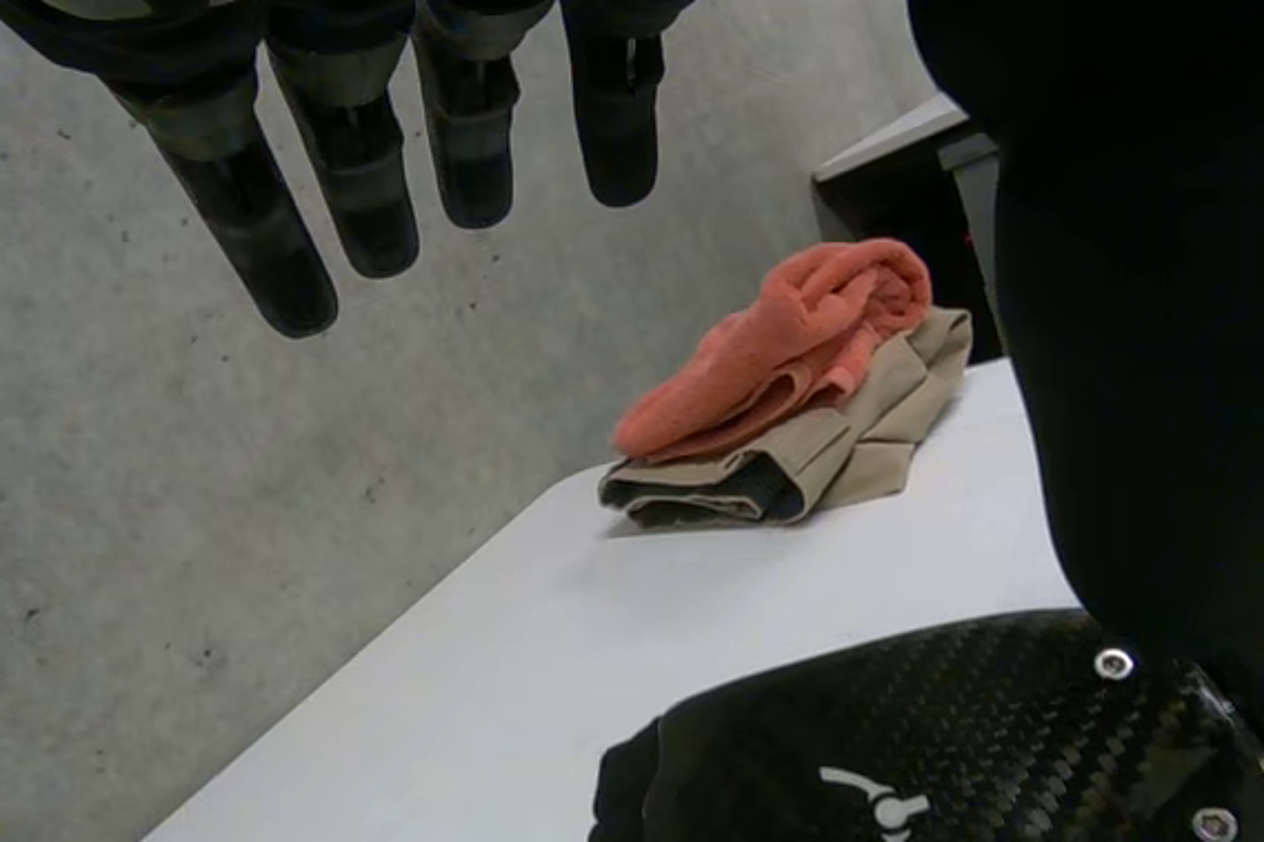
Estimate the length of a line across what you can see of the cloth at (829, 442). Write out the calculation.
Physical span ≈ 24.6 cm
Opposite edges: (661, 526), (960, 378)
Span in the image = √((960 - 661)² + (526 - 378)²) = 334 px
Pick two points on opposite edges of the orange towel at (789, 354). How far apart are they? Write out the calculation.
Physical span ≈ 21.4 cm
Opposite edges: (683, 457), (904, 244)
Span in the image = √((904 - 683)² + (457 - 244)²) = 307 px
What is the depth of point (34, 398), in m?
0.585
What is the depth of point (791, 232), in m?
1.569
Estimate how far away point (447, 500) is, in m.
0.857
